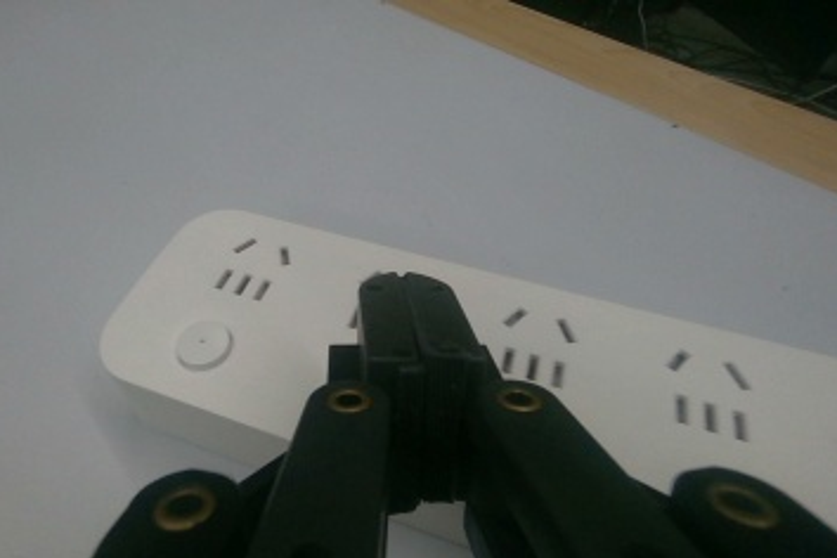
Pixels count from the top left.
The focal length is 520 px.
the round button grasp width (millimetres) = 14
